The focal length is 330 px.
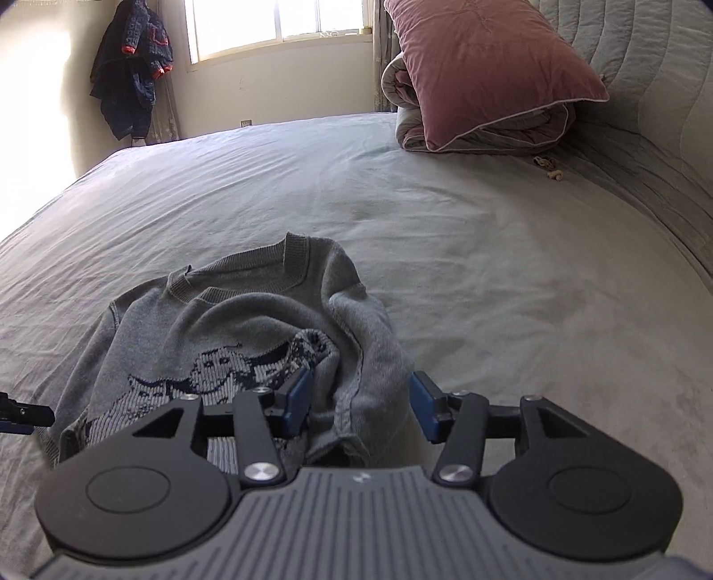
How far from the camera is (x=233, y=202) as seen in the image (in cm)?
58.0

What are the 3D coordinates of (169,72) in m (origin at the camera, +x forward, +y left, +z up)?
(1.782, 1.448, 1.699)

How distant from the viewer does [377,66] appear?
5.796 ft

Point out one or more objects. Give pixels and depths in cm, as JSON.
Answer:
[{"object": "pink pillow", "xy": [485, 66], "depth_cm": 48.1}, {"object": "sweater", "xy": [231, 321], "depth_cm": 31.6}, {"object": "dark jacket", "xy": [132, 66], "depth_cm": 143.8}, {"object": "grey bedsheet", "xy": [512, 276], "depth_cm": 35.5}]

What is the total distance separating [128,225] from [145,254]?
18.3 cm

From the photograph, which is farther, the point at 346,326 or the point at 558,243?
the point at 558,243

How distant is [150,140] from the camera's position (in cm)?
194.1

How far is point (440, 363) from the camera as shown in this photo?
27.2 centimetres

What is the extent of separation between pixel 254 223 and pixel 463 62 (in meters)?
0.501

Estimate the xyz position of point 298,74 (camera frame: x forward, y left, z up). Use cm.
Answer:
(194.3, 42.8, 156.7)

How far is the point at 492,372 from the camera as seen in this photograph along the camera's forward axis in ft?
0.852

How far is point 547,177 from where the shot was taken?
23.61 inches

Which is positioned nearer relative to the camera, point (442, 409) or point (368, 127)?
point (442, 409)

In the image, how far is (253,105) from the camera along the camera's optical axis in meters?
2.071

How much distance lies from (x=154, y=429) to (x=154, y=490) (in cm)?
2.9

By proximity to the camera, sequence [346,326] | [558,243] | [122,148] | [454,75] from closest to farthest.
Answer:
[346,326] < [558,243] < [454,75] < [122,148]

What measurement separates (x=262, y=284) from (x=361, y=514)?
33.9cm

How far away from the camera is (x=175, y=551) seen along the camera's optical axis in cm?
3.3
